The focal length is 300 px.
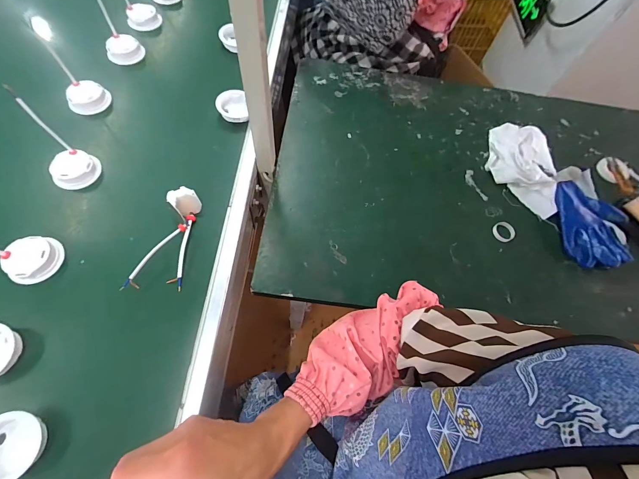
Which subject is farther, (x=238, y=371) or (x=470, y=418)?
(x=238, y=371)

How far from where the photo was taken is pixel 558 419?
164mm

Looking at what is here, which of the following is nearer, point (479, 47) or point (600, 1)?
point (600, 1)

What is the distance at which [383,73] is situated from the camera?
715 millimetres

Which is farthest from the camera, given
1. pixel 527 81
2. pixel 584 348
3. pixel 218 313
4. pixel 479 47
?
pixel 479 47

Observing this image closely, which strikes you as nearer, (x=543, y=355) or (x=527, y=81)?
(x=543, y=355)

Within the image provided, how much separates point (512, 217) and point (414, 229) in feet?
0.642

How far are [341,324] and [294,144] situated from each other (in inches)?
15.46

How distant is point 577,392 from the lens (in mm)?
165

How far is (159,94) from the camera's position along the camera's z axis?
2.078 feet

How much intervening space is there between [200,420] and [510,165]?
655mm

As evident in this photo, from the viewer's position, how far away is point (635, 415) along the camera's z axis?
0.486ft

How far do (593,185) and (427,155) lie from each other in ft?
1.057

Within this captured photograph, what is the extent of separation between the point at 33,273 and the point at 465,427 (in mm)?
562

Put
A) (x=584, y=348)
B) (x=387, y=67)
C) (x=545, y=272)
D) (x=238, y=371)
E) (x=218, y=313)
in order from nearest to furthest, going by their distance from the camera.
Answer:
(x=584, y=348)
(x=218, y=313)
(x=545, y=272)
(x=387, y=67)
(x=238, y=371)

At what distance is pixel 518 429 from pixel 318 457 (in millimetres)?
325

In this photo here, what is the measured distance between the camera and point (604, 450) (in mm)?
148

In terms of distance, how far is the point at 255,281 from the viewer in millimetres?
492

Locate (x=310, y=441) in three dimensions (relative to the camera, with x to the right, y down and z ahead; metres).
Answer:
(-0.012, 0.292, 0.430)

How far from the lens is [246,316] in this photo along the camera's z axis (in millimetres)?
1090

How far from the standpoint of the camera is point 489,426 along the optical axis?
189 mm

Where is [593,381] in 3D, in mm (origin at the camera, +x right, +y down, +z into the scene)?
(153, 79, 164)

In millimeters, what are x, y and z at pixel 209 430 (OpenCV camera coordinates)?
(-94, 164, 256)
